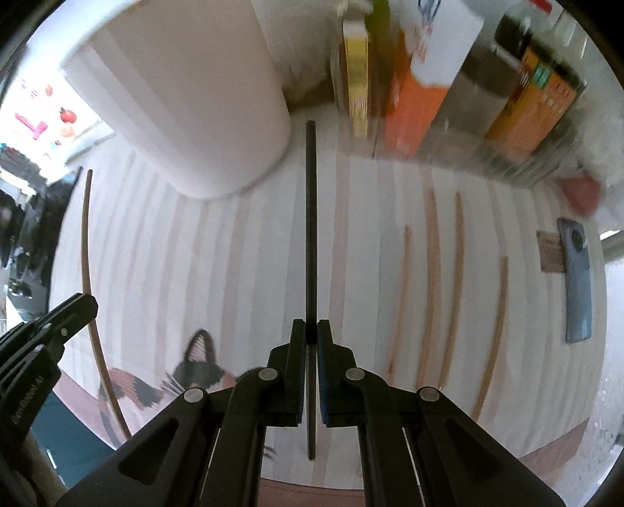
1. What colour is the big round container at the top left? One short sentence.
The container is white.
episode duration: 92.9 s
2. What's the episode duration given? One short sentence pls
The episode duration is 92.9 s.
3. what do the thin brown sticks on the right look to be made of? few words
Wood or bamboo
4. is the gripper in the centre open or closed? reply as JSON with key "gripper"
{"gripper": "closed"}
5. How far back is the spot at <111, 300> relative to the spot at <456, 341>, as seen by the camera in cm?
approx. 5 cm
